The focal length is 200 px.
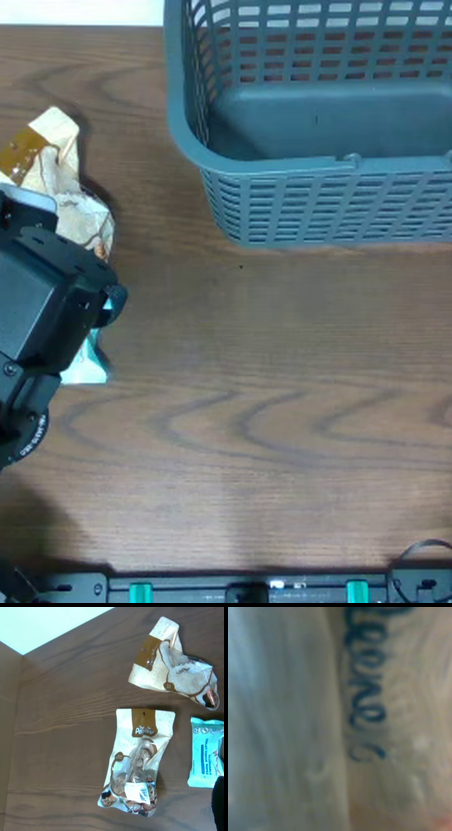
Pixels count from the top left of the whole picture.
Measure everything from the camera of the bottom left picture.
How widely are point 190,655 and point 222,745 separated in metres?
0.206

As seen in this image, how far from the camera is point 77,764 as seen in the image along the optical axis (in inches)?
20.88

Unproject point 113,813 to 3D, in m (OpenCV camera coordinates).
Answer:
(0.003, 0.211, 0.450)

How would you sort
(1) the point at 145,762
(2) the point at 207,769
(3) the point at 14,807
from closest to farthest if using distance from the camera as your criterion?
(2) the point at 207,769, (1) the point at 145,762, (3) the point at 14,807

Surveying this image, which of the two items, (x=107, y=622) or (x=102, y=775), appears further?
(x=107, y=622)

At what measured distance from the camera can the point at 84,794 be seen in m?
0.496

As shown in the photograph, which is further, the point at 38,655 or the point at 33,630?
the point at 38,655

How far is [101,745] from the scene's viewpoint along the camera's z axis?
510mm

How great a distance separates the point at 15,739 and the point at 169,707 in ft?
1.726

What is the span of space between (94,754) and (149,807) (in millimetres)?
192

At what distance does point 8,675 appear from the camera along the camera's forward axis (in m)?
0.719

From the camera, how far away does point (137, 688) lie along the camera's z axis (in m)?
0.504

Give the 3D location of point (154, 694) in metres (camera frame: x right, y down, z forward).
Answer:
(0.096, -0.057, 0.480)

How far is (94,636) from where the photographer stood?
624mm

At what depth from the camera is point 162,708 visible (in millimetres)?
462

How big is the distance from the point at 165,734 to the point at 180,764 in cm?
6.8

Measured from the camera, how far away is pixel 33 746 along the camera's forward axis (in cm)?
62.6
